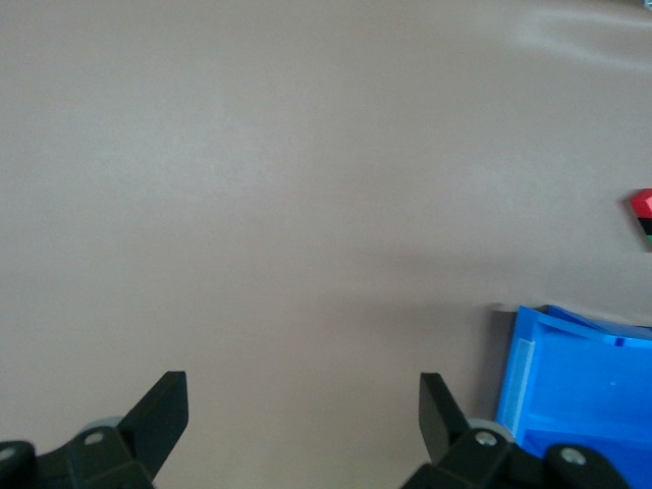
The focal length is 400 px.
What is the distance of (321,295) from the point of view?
620mm

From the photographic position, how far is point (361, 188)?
606 millimetres

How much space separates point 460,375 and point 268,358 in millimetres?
313

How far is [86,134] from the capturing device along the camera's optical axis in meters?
0.584

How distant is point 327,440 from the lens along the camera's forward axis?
644mm

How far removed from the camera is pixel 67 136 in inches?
22.95

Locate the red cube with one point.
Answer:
(642, 204)

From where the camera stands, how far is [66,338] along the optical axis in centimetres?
61.4

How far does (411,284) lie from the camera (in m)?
0.623

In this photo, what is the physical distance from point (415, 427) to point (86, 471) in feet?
2.093

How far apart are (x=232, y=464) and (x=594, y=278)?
661 millimetres

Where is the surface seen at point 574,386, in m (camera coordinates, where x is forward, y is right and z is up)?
(0.654, 0.410, -0.230)

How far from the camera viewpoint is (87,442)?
10.3cm

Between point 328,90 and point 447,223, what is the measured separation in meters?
0.273

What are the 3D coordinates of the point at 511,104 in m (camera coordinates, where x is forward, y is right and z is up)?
(0.599, 0.279, 0.221)
